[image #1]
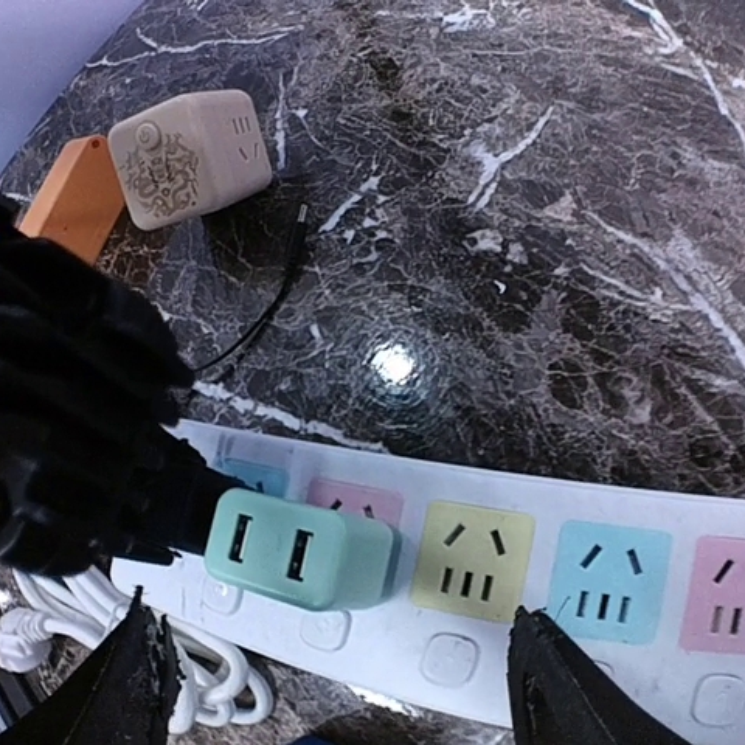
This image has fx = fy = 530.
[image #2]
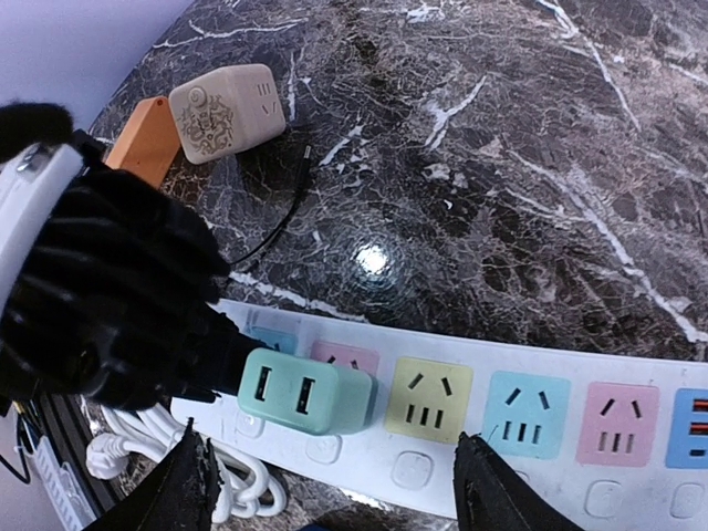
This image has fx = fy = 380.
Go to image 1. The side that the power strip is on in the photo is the right.
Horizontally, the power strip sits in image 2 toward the right.
